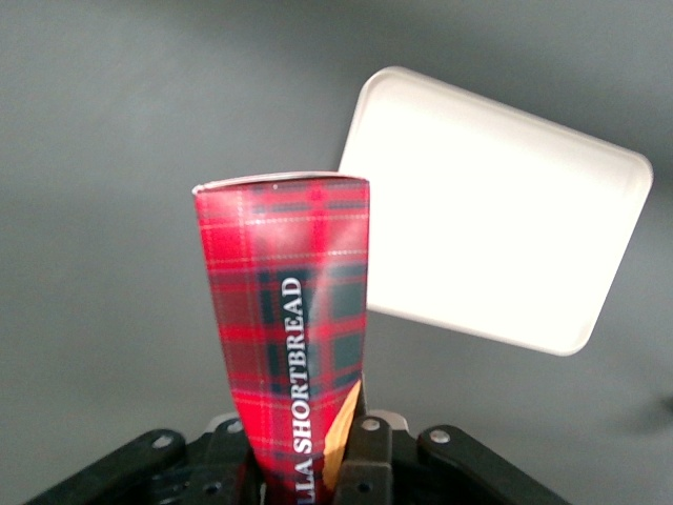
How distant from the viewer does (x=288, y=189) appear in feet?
0.317

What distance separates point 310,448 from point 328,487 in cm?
1.4

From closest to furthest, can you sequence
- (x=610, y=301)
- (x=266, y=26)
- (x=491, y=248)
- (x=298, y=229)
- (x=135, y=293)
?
(x=298, y=229), (x=266, y=26), (x=135, y=293), (x=491, y=248), (x=610, y=301)

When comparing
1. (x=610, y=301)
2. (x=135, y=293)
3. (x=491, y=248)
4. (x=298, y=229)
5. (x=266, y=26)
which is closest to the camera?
(x=298, y=229)

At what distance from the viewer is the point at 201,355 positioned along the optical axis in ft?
1.602

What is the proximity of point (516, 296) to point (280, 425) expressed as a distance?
18.80 inches

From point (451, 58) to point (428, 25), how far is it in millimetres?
43

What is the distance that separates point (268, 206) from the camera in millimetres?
97

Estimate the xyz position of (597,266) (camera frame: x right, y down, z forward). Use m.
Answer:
(0.336, 0.011, 0.527)

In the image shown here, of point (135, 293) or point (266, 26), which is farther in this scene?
point (135, 293)

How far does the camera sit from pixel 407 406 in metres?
0.533

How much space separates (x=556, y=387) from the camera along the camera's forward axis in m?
0.554

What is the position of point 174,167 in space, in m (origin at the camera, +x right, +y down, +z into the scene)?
(-0.181, -0.099, 0.444)

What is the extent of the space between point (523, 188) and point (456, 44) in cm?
18.4

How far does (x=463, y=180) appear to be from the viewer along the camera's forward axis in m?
0.483

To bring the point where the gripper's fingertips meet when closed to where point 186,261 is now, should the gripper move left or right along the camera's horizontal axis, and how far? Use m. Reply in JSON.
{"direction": "left", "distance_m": 0.162}

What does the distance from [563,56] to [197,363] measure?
1.843 feet

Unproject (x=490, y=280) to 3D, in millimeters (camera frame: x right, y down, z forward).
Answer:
(190, 28, 512)

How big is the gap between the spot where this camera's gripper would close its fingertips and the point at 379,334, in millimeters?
353

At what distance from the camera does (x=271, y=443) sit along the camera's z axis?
0.364 feet

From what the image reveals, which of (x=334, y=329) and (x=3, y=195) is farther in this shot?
(x=3, y=195)

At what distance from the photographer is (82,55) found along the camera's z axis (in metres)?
0.414

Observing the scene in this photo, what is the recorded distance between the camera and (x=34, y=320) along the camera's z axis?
0.458 metres

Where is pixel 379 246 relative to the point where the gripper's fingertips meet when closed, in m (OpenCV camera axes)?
(0.059, -0.066, 0.323)

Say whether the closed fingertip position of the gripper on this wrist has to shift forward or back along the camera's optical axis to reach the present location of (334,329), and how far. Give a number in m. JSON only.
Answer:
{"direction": "back", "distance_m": 0.055}

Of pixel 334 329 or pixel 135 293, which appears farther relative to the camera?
pixel 135 293

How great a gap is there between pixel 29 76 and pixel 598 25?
0.620m
